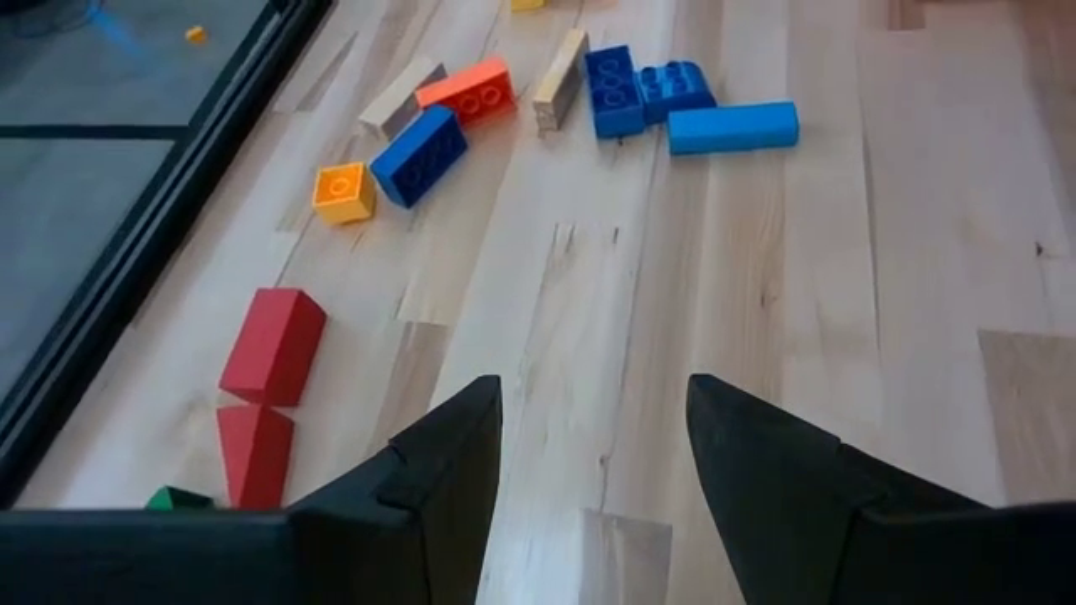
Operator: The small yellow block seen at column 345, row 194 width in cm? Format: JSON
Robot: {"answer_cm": 3.9}
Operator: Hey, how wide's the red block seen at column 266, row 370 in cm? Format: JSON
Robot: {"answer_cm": 4.0}
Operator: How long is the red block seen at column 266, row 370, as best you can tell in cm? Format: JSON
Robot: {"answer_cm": 6.4}
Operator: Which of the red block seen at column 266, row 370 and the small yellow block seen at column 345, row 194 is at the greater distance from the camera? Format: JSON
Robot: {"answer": "small yellow block"}
